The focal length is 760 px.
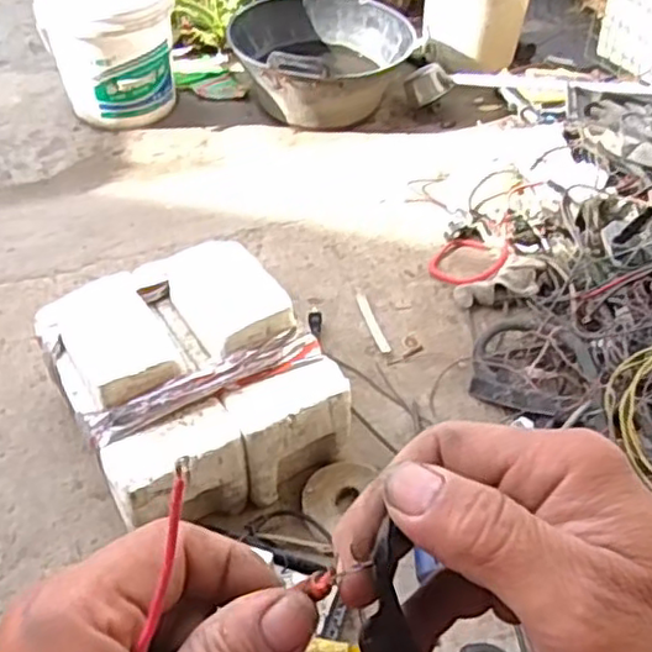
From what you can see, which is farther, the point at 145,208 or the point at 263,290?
the point at 145,208

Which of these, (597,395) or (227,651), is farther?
(597,395)

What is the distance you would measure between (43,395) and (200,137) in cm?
67.2

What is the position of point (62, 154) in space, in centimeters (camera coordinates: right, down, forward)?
(-48.4, -31.4, 137.6)

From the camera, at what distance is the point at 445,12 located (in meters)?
1.535

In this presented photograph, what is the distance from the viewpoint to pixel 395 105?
58.58 inches

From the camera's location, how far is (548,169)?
1.171 meters

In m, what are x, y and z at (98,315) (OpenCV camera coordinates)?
(-0.245, -0.011, 0.810)

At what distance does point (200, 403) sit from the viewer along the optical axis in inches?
30.05

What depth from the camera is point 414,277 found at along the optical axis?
1.096 metres

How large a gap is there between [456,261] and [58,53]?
2.654ft

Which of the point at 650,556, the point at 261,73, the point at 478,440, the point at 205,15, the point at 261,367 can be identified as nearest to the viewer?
the point at 650,556

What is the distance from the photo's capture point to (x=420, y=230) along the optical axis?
1158 mm

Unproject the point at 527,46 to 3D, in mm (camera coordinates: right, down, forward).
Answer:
(424, -588, 1572)

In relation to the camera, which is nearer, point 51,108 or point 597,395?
point 597,395

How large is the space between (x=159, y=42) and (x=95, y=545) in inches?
36.08

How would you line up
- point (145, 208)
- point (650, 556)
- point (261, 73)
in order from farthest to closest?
1. point (261, 73)
2. point (145, 208)
3. point (650, 556)

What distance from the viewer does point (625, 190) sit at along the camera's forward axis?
1.154m

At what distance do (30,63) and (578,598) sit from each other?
164.6cm

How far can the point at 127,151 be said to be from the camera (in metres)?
1.385

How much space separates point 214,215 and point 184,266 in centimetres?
34.6

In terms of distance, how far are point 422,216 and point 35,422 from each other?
638 millimetres

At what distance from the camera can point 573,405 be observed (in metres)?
0.902
